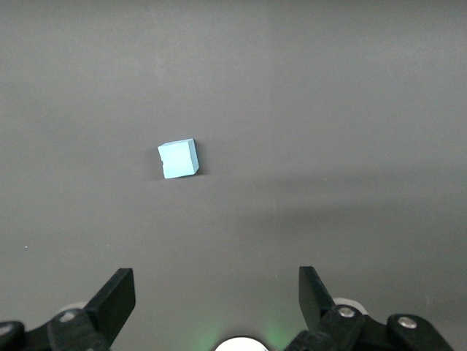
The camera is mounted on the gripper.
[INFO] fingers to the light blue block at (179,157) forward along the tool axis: 38 cm
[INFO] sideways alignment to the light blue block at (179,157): 10 cm left
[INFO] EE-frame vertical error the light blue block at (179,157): 7 cm up
